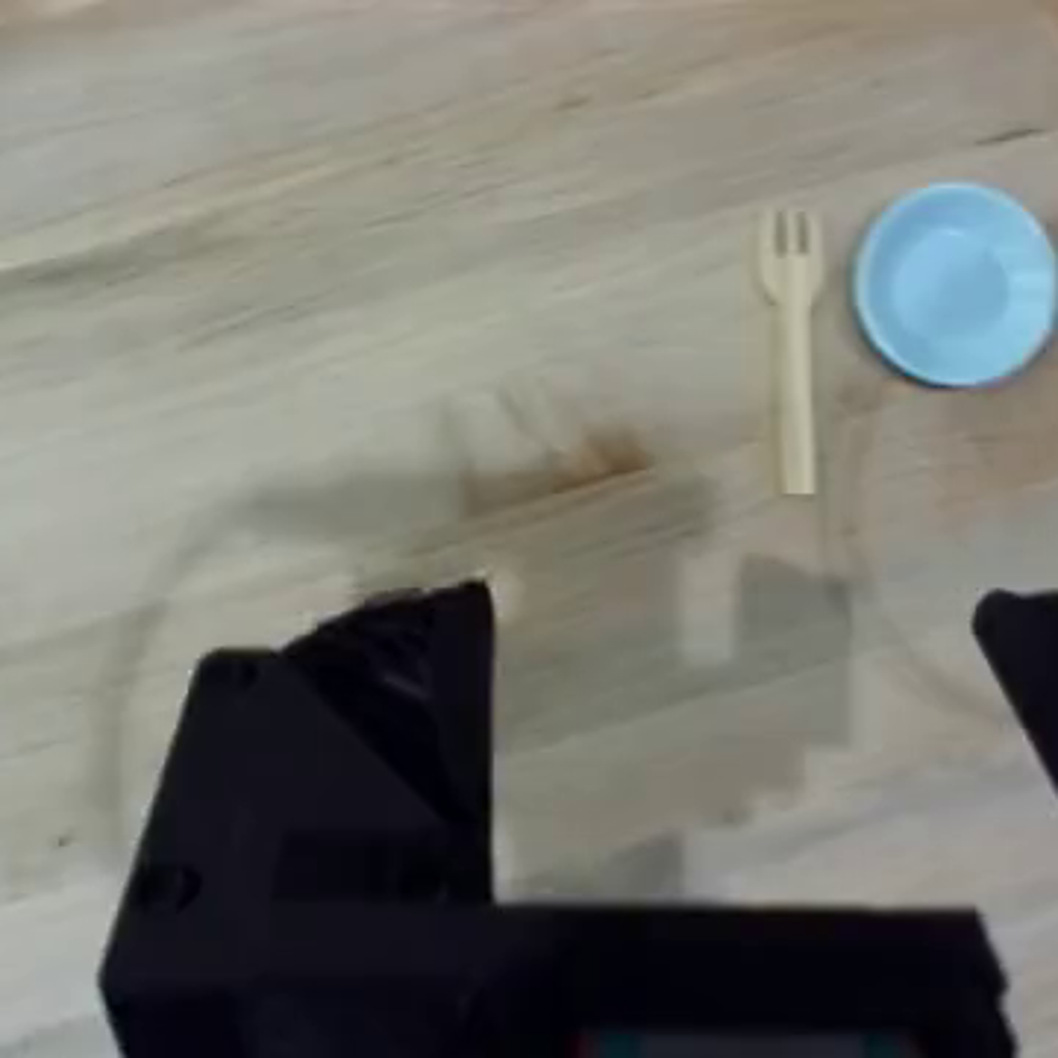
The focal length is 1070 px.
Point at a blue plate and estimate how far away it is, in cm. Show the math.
Location: (959, 263)
Endpoints: (956, 183), (956, 386)
Apparent size = 386 - 183 = 203 px
Actual size ≈ 7.8 cm
Depth = focal length · actual size / apparent size = 1070 · 7.8 / 203 = 41.1 cm
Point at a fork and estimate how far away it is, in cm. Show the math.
Location: (789, 230)
Endpoints: (792, 210), (792, 495)
Apparent size = 495 - 210 = 285 px
Actual size ≈ 11.2 cm
Depth = focal length · actual size / apparent size = 1070 · 11.2 / 285 = 42.0 cm
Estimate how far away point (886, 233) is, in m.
0.410
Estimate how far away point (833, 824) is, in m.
0.411
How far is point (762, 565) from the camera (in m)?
0.414
